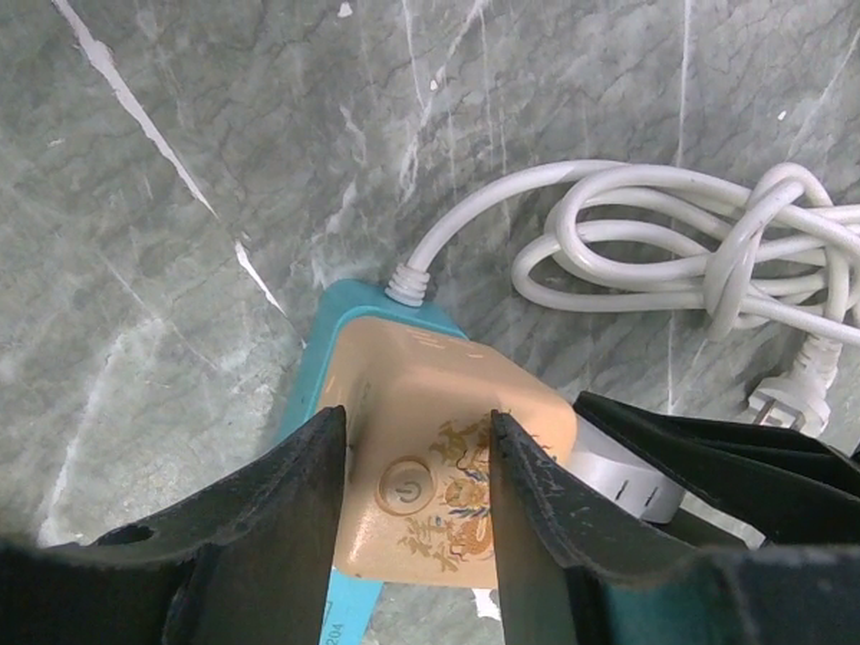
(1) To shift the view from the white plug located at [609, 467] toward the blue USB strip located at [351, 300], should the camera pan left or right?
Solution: left
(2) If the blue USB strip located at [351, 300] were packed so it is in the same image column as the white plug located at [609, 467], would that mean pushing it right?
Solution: yes
